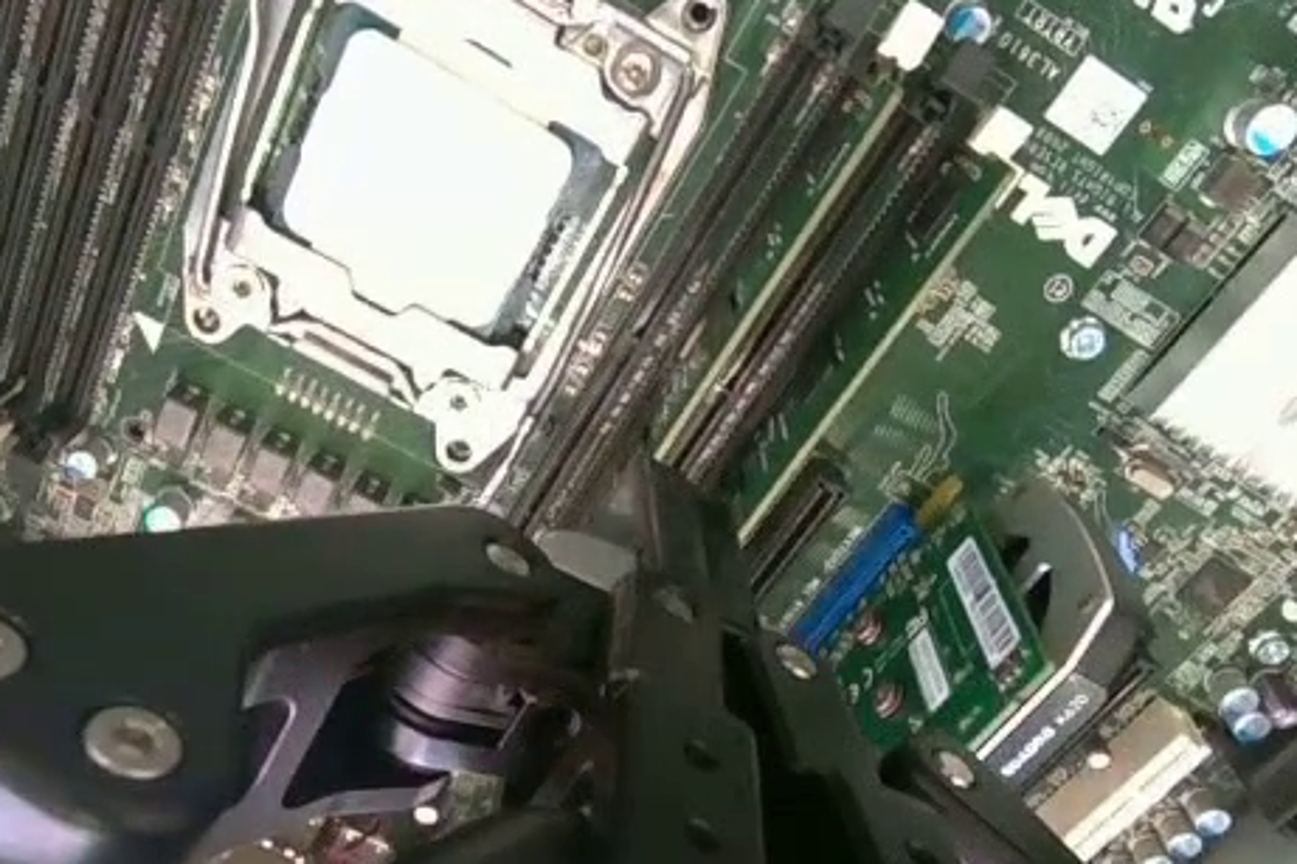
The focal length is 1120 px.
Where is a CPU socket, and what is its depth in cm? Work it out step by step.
Position in the image: (454, 142)
Opposite edges: (218, 120), (634, 243)
Apparent size = sqrt((634 - 218)**2 + (243 - 120)**2) = 434 px
True size ~ 7.8 cm
Distance from the camera = focal length * true size / apparent size = 1120 * 7.8 / 434 = 20.1 cm
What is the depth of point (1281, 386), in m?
0.20
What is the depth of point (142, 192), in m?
0.20
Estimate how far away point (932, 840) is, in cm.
10.0
